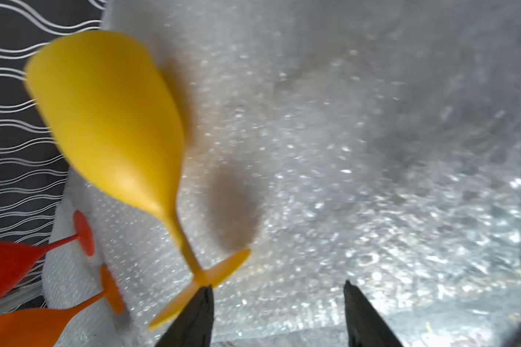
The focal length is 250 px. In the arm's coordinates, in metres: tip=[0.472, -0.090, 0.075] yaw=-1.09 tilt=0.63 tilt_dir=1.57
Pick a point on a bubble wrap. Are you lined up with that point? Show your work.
Bubble wrap: pixel (412, 122)
Going straight down, the gripper lands at: (342, 236)
Gap right in the picture ≈ 0.032 m
Gap up in the picture ≈ 0.065 m
Picture right, in the arm's axes = (cos(yaw), sin(yaw)) = (cos(-1.09), sin(-1.09)) = (0.462, -0.887)
Picture up, in the arm's axes = (-sin(yaw), cos(yaw)) = (0.887, 0.462)
Move = gap right × picture right + gap up × picture up = 0.032 × (0.462, -0.887) + 0.065 × (0.887, 0.462) = (0.072, 0.002) m
Goal = tip + move = (0.472, -0.090) + (0.072, 0.002) = (0.544, -0.088) m
Distance to move = √(0.072² + 0.002²) = 0.072 m
Lined up (within 0.02 m)? 0.072 ≥ 0.02, so no
